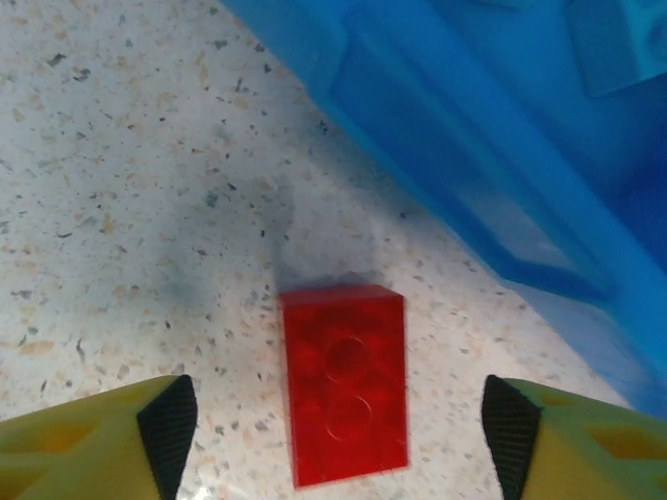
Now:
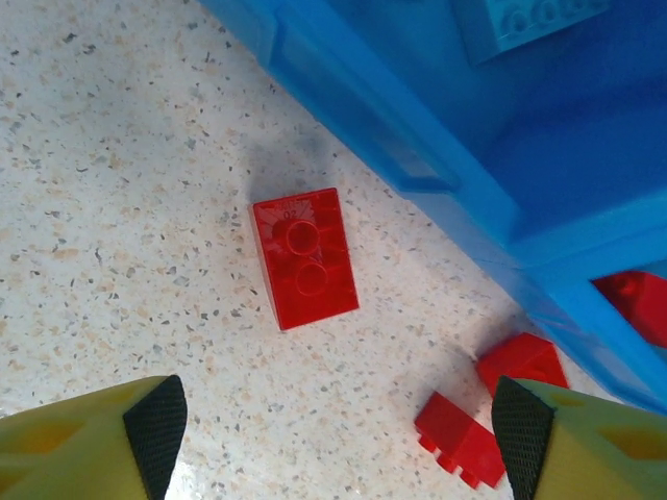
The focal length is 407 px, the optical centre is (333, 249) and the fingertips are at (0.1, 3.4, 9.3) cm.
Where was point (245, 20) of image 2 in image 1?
[294, 35]
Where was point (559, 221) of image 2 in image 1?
out of view
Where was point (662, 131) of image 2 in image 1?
out of view
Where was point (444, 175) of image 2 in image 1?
[593, 277]
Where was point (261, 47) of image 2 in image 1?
[315, 73]
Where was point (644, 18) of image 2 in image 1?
out of view
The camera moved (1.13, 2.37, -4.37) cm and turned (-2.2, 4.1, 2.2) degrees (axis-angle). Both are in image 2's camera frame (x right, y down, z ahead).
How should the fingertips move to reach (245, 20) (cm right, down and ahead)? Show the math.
Same point in image 1: (294, 35)
Lens distortion: small
Without the rotation = (294, 35) rotated by (2.2, -4.1, -2.2) degrees = (254, 15)
Shift in x = 254 - 245 = 9 px, too small to triangulate
Estimated depth ≈ 11.9 cm
Right of the camera = (x - centre x) * depth / focal length = (245 - 333) * 11.9 / 407 = -2.6 cm
Down from the camera = (y - centre y) * depth / focal length = (20 - 249) * 11.9 / 407 = -6.7 cm
From the fingertips = (right, down, depth) - fingertips = (-2.6, -6.7, 11.9) - (0.1, 3.4, 9.3) = (-2.7, -10.1, 2.6) cm
Between the fingers? no
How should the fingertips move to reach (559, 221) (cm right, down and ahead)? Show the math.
Same point in image 1: out of view, so can't triangulate
Estimated depth ≈ 12.4 cm
Right of the camera = (x - centre x) * depth / focal length = (559 - 333) * 12.4 / 407 = 6.9 cm
Down from the camera = (y - centre y) * depth / focal length = (221 - 249) * 12.4 / 407 = -0.9 cm
From the fingertips = (right, down, depth) - fingertips = (6.9, -0.9, 12.4) - (0.1, 3.4, 9.3) = (6.8, -4.3, 3.1) cm
Between the fingers? no
